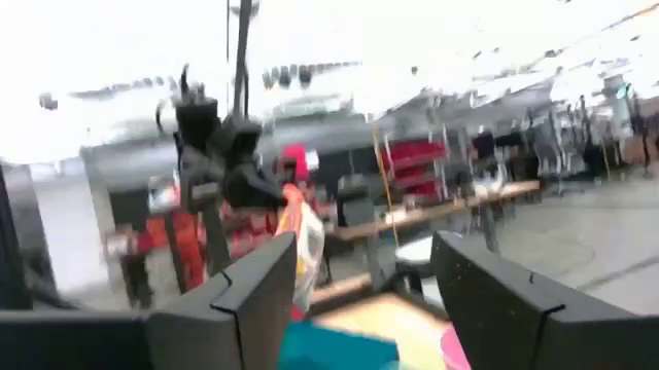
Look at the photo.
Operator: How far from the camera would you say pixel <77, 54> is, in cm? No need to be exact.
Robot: 331 centimetres.
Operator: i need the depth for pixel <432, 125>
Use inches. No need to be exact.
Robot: 194 inches.
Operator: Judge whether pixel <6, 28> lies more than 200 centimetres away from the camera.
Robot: Yes.
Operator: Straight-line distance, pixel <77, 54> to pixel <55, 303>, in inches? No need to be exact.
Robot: 147 inches.
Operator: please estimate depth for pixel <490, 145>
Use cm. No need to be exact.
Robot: 472 centimetres.
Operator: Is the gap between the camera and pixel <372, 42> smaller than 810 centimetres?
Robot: Yes.
